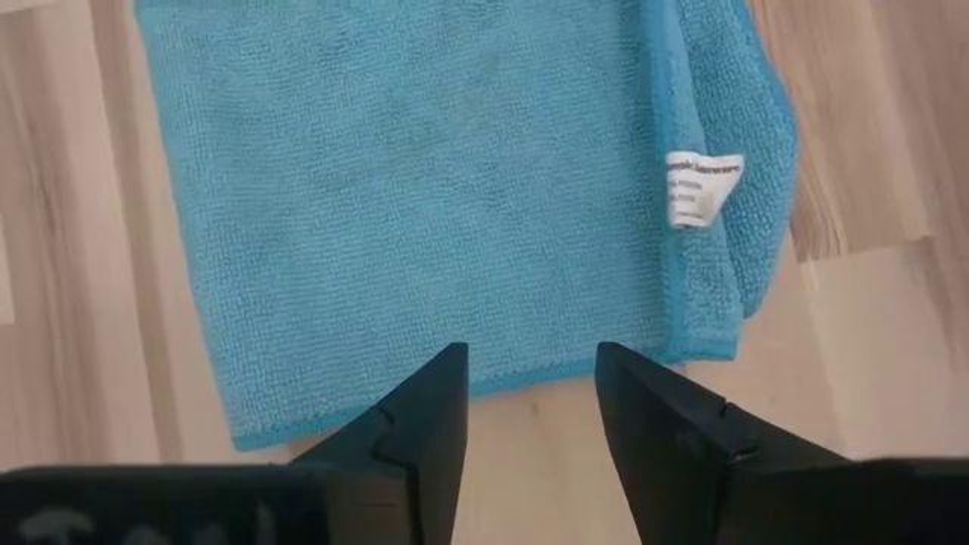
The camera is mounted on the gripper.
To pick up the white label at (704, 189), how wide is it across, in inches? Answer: roughly 0.8 in
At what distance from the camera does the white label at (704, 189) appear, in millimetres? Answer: roughly 152 mm
